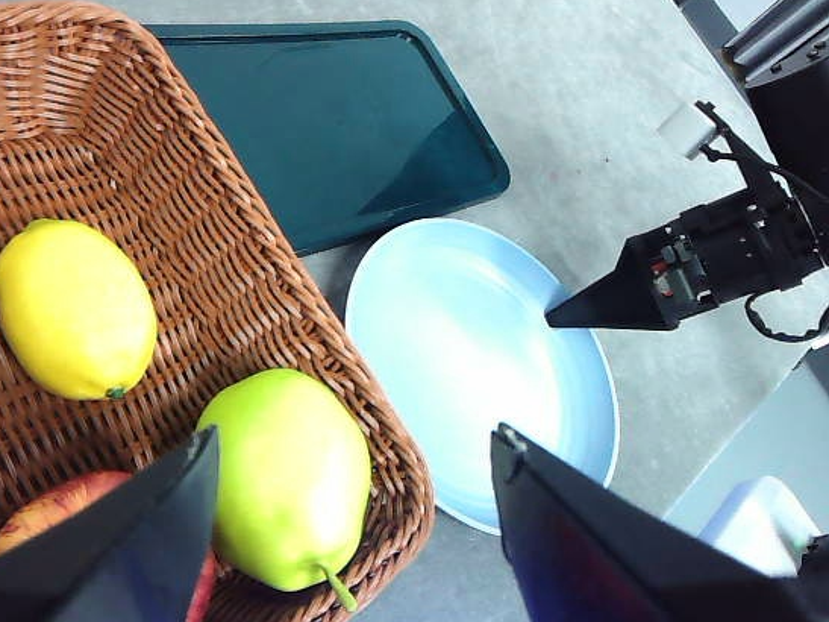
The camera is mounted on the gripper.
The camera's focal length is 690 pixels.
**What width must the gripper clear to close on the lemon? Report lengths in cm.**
That'd be about 7.3 centimetres.

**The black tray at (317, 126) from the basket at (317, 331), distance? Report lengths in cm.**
About 18.6 centimetres, straight-line.

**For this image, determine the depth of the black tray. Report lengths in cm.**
44.7 centimetres, roughly.

